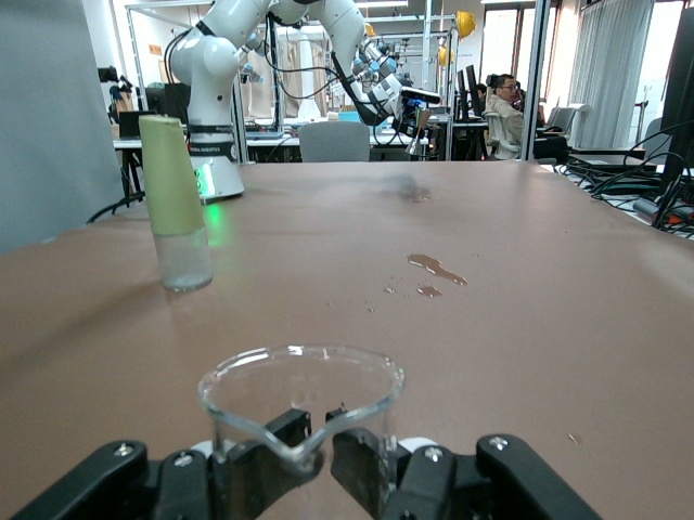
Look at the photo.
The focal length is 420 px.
[request] Is the bottle located at (x=177, y=203) or pixel (x=498, y=400) the nearer one?
A. the bottle located at (x=177, y=203) B. pixel (x=498, y=400)
[reply] B
[request] Is pixel (x=500, y=167) or pixel (x=293, y=455) the nearer one?
A. pixel (x=500, y=167) B. pixel (x=293, y=455)
[reply] B
[request] Is pixel (x=432, y=414) or pixel (x=132, y=262) the nearer one?
A. pixel (x=132, y=262) B. pixel (x=432, y=414)
[reply] B
[request] Is pixel (x=490, y=194) or pixel (x=220, y=451) the nearer one?
A. pixel (x=490, y=194) B. pixel (x=220, y=451)
[reply] B
[request] What's the distance between pixel (x=500, y=167) and the bottle located at (x=177, y=203)?
A. 0.593 m B. 0.870 m C. 1.276 m
[reply] C
